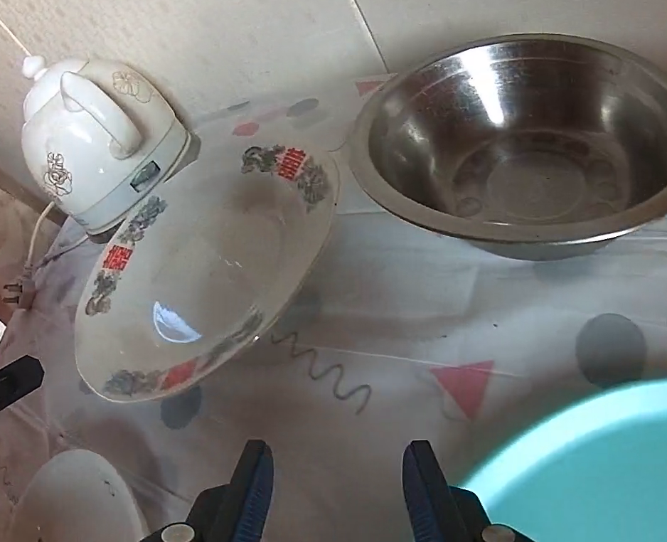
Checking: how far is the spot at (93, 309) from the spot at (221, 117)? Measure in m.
0.258m
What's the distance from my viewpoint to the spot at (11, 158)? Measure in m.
0.607m
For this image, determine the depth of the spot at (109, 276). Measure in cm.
29.1cm
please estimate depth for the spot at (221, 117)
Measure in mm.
440mm
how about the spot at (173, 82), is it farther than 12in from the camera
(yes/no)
Yes
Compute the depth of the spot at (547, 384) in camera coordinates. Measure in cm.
15.2cm
